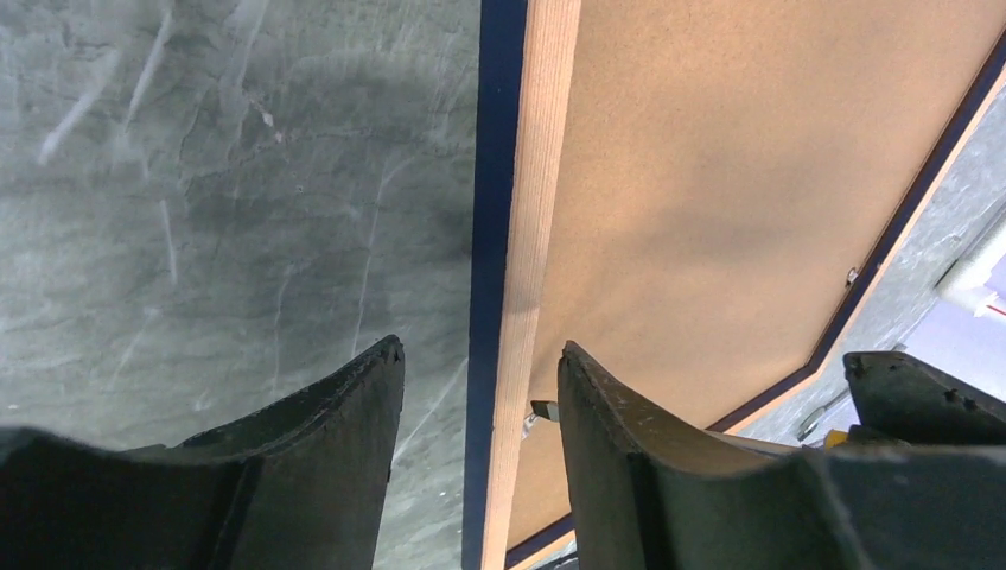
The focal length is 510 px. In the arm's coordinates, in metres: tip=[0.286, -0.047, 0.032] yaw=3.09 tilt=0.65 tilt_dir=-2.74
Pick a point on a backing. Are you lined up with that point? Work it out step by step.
Backing: at (736, 178)
Where the gripper would land if lowered straight down: (439, 304)
Gap right in the picture ~ 0.129 m
Gap up in the picture ~ 0.018 m
Picture right, in the arm's axes = (cos(yaw), sin(yaw)) = (cos(3.09), sin(3.09)) = (-0.999, 0.052)
Picture up, in the arm's axes = (-sin(yaw), cos(yaw)) = (-0.052, -0.999)
Move = gap right * picture right + gap up * picture up = 0.129 * (-0.999, 0.052) + 0.018 * (-0.052, -0.999) = (-0.130, -0.011) m
Goal = tip + move = (0.286, -0.047) + (-0.130, -0.011) = (0.156, -0.058) m
Length of the move = sqrt((-0.130)**2 + (-0.011)**2) = 0.130 m
Lined up (within 0.02 m)? 0.130 >= 0.02, so no
